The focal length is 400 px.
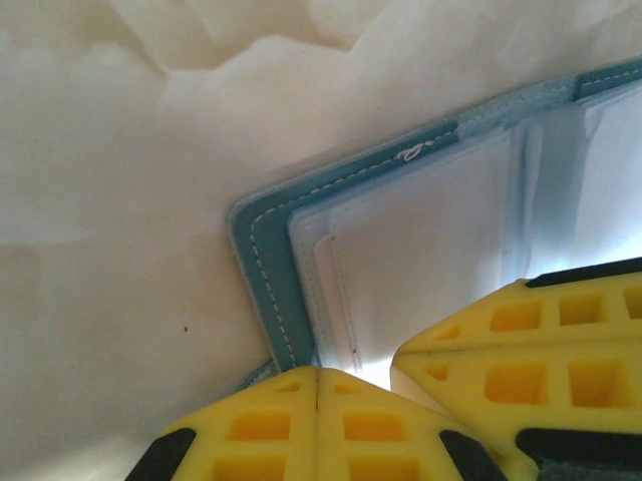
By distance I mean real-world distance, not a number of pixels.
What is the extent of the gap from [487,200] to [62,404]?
0.11 meters

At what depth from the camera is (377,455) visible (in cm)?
6.0

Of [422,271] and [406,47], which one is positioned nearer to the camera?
[406,47]

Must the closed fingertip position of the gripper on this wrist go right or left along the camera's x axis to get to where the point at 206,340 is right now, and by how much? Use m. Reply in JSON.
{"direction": "left", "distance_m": 0.024}

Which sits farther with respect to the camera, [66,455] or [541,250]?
[541,250]

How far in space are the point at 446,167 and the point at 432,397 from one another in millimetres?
53

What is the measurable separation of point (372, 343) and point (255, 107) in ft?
0.21

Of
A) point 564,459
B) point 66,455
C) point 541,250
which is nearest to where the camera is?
point 564,459

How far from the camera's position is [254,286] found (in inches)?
3.21

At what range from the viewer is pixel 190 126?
0.07 m

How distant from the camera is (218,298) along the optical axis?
80 mm

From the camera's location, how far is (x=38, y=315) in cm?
6.4

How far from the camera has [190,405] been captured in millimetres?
87

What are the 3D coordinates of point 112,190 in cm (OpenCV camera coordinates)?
(-3.2, -0.9, 6.3)

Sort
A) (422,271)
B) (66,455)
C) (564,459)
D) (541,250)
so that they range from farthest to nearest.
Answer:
(541,250) > (422,271) > (66,455) > (564,459)

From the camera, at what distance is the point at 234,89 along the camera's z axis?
6.7 centimetres

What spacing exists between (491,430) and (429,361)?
21 millimetres

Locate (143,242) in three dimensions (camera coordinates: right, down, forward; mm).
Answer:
(-30, 0, 69)

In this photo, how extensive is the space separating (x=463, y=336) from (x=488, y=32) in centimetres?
6.9

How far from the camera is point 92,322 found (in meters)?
0.07

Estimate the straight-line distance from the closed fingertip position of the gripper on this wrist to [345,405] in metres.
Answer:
0.02

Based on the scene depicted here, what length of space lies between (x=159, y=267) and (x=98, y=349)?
0.02 metres

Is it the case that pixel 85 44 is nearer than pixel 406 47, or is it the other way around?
pixel 85 44

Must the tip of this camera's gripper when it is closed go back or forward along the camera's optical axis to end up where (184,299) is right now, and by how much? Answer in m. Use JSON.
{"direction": "back", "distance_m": 0.017}

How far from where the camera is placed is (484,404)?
0.219ft

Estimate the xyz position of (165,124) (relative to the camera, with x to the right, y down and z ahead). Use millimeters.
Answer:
(-24, -19, 63)

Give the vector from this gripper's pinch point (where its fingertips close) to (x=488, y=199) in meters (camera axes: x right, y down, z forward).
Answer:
(0.047, -0.046, 0.013)
